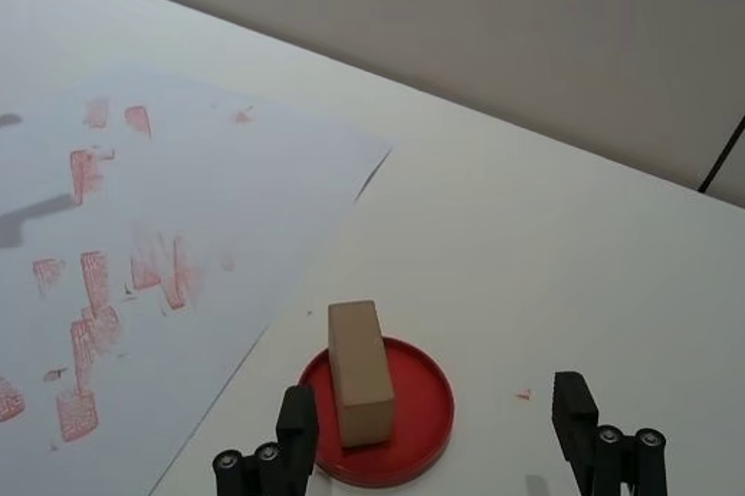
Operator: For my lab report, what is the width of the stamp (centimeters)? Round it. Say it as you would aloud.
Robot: Two centimetres.
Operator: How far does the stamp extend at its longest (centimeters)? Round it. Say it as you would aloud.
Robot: Six centimetres.
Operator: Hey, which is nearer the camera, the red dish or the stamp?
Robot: The stamp.
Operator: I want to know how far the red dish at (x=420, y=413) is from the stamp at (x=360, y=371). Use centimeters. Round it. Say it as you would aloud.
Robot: Five centimetres.
